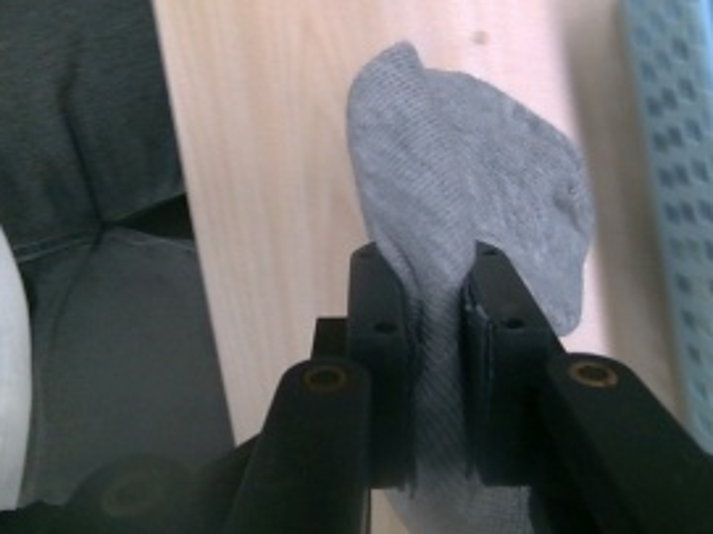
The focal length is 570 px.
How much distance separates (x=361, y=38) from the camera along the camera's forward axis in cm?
26.6

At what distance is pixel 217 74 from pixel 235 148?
0.120 feet

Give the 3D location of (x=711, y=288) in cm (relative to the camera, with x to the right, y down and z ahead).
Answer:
(13.2, 0.8, 20.8)

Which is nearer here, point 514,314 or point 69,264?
point 514,314

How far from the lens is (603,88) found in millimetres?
255

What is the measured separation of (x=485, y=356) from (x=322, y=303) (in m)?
0.197

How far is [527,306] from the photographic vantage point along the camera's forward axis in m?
0.083

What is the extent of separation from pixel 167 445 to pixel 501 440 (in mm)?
344

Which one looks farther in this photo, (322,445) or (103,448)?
(103,448)

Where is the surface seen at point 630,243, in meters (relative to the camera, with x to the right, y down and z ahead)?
(0.126, -0.011, 0.258)

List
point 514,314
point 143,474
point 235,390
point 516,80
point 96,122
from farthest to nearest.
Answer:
point 96,122 → point 235,390 → point 516,80 → point 514,314 → point 143,474

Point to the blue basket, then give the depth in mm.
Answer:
(693, 201), 212 mm

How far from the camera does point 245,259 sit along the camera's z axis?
0.277 m

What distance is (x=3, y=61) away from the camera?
350mm

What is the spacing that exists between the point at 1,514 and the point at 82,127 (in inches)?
12.24

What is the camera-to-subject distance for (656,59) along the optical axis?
22.2 centimetres

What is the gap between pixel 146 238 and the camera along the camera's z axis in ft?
1.374

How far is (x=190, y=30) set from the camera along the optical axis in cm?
27.4
